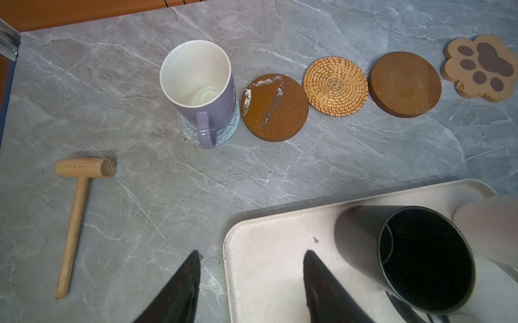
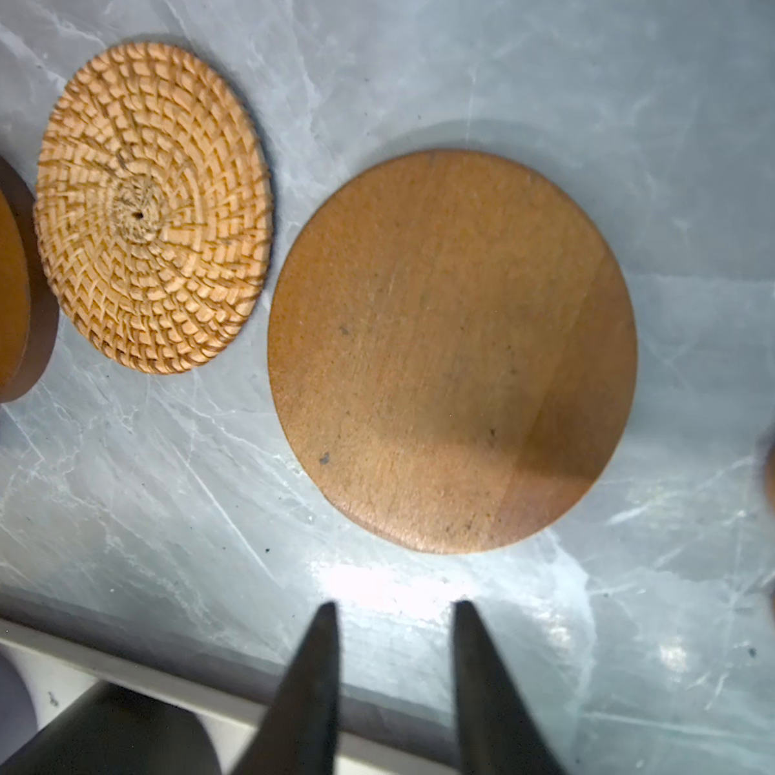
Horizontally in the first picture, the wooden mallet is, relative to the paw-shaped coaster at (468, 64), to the left.
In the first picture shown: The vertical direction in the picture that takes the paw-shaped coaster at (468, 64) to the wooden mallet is down.
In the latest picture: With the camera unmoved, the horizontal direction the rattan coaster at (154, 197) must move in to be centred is right.
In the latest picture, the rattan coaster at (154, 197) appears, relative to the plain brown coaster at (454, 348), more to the left.
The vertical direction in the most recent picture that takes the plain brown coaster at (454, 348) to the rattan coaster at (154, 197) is up.
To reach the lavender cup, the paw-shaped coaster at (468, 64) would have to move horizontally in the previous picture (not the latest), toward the left.
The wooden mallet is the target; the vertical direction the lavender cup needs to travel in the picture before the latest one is down.
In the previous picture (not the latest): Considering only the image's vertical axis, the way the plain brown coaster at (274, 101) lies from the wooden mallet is up.
